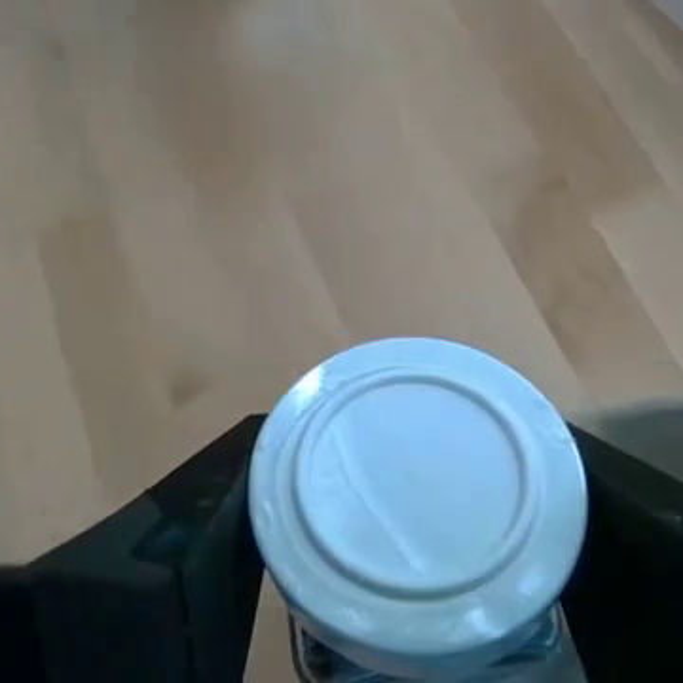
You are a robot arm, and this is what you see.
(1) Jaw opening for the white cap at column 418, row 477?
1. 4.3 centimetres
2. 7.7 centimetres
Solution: 1
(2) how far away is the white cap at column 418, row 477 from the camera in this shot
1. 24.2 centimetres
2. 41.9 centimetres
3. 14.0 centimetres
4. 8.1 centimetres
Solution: 4
